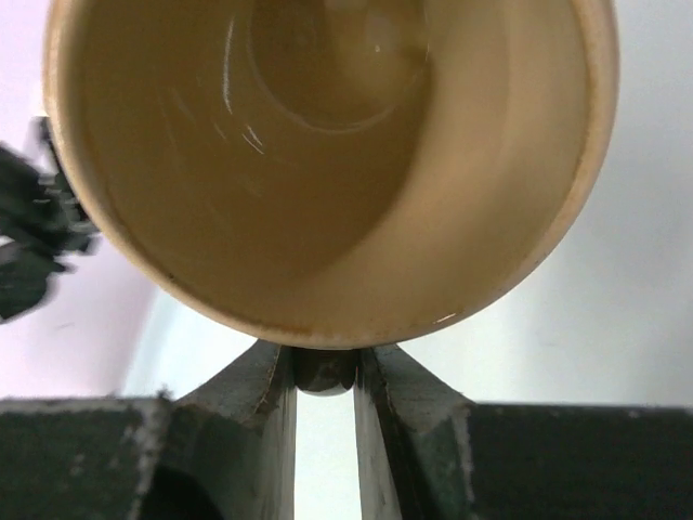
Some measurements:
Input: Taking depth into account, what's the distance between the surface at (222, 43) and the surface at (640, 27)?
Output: About 13.1 in.
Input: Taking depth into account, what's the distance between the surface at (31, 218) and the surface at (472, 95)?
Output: About 18.1 in.
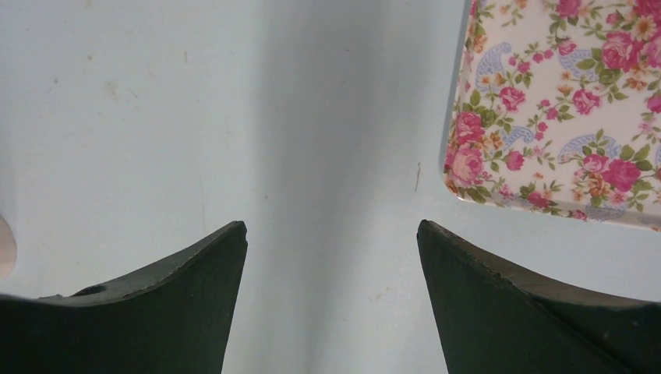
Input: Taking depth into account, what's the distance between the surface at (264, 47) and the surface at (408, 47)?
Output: About 4.9 in.
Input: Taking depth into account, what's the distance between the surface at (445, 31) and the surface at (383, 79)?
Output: About 2.4 in.
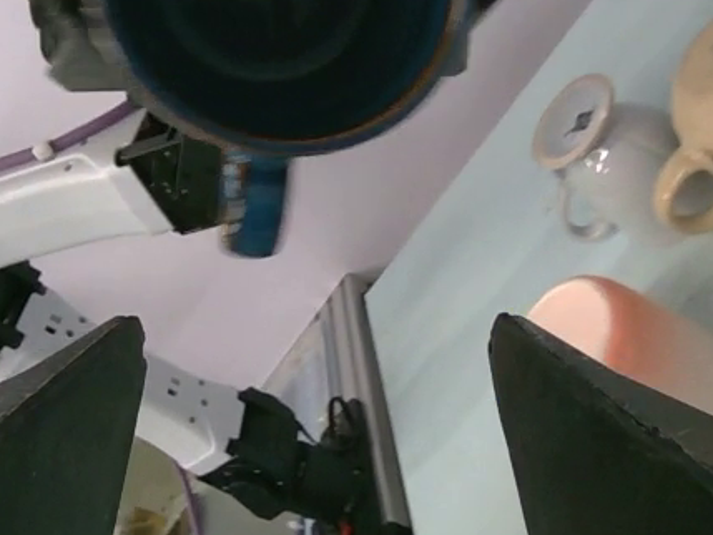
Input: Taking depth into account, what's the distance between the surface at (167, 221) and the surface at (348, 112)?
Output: About 9.6 in.
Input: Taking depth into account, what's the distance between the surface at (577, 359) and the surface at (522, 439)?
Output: About 0.9 in.
